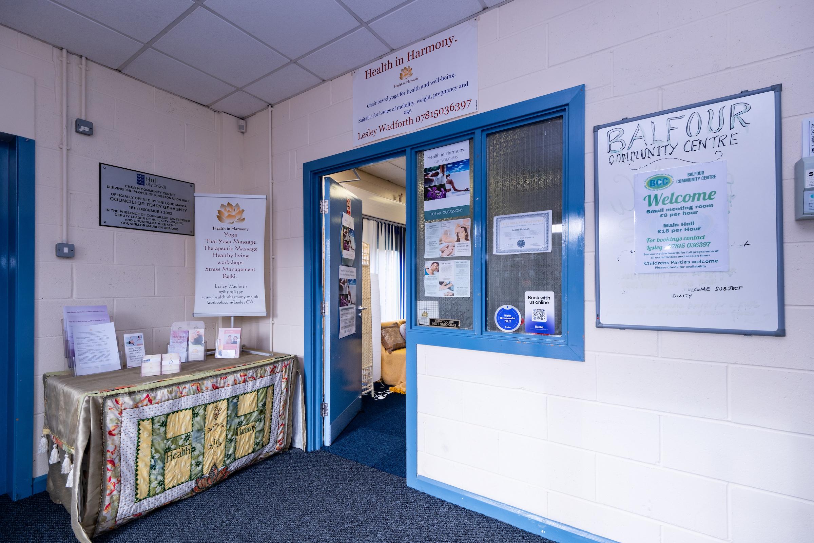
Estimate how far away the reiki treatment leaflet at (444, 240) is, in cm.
219.3
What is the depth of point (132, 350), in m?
2.44
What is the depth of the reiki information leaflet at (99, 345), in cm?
224.6
